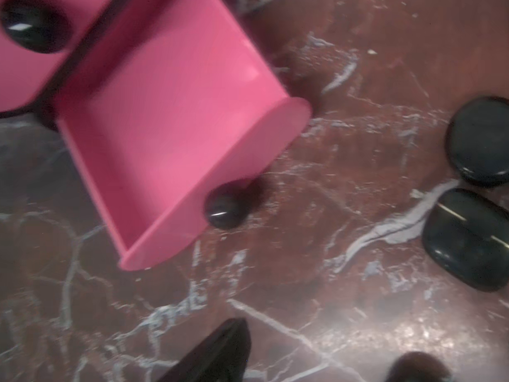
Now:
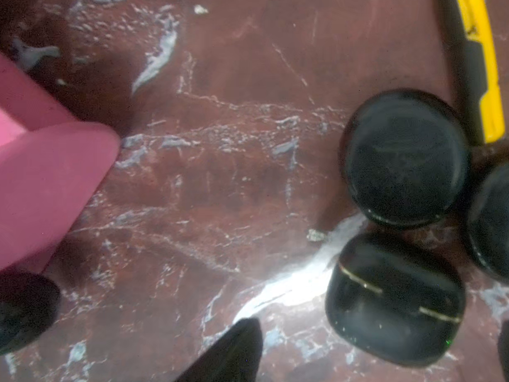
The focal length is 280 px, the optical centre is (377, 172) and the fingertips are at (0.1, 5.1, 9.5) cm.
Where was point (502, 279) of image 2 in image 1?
out of view
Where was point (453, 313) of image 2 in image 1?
out of view
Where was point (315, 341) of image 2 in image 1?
[403, 275]
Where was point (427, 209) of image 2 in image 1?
[501, 169]
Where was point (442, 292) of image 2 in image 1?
out of view
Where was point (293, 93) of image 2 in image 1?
[418, 100]
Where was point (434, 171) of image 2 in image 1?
[508, 145]
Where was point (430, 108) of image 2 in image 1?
[508, 107]
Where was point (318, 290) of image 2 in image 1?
[412, 234]
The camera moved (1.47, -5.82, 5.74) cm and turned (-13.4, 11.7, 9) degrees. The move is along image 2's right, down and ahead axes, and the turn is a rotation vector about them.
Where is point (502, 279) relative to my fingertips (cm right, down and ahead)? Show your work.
Match in image 1: out of view, so can't triangulate
Depth by eye ≈ 10.5 cm
Right of the camera ≈ 4.7 cm
Down from the camera ≈ 3.7 cm
From the fingertips = (right, down, depth) - fingertips = (4.7, 3.7, 10.5) - (0.1, 5.1, 9.5) = (4.6, -1.4, 1.0) cm
Between the fingers? no
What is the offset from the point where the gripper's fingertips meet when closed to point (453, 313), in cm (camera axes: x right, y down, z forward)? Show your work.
Match in image 1: out of view, so can't triangulate
Depth by eye ≈ 10.6 cm
Right of the camera ≈ 2.9 cm
Down from the camera ≈ 5.0 cm
From the fingertips = (right, down, depth) - fingertips = (2.9, 5.0, 10.6) - (0.1, 5.1, 9.5) = (2.8, -0.1, 1.1) cm
Between the fingers? maybe
